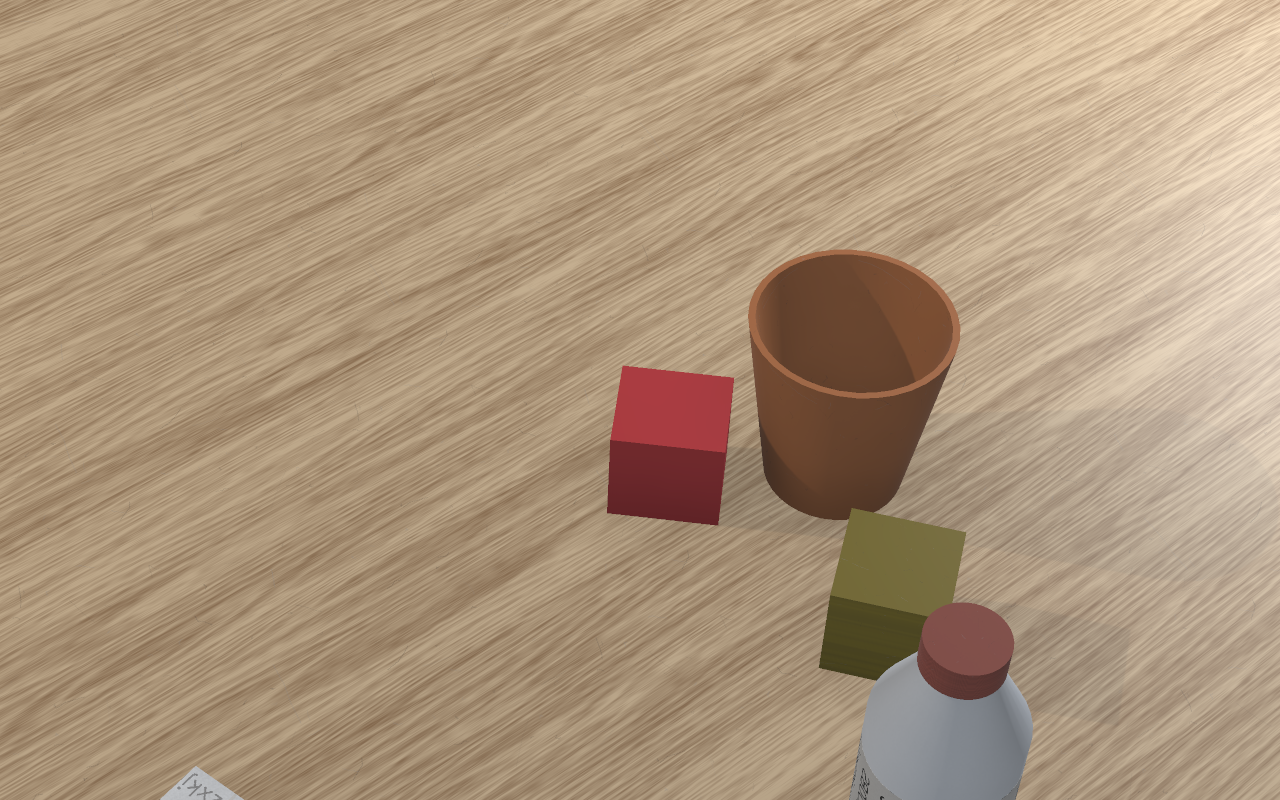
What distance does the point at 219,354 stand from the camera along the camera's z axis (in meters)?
1.028

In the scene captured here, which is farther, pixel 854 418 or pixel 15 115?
pixel 15 115

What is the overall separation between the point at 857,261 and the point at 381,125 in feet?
0.962

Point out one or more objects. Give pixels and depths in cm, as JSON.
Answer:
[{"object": "cup", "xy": [848, 348], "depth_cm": 98.9}, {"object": "bottle", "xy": [947, 716], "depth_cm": 75.5}]

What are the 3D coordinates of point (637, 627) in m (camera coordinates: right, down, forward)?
(-0.001, 0.092, 0.932)

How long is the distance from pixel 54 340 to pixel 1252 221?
56.7 cm

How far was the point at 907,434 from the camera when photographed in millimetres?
937

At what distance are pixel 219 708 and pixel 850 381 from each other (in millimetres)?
303

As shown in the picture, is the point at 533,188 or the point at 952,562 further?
the point at 533,188

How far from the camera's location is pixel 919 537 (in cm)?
91.0

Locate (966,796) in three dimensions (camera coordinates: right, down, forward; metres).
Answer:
(0.108, 0.131, 0.766)

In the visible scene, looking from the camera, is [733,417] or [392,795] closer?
[392,795]

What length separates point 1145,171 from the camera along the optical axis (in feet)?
3.742

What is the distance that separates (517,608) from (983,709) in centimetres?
24.3

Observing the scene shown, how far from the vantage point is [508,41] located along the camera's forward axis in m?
1.192

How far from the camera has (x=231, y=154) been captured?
44.19 inches

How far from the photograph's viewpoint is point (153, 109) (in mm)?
1143

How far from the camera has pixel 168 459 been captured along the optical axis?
3.229 ft
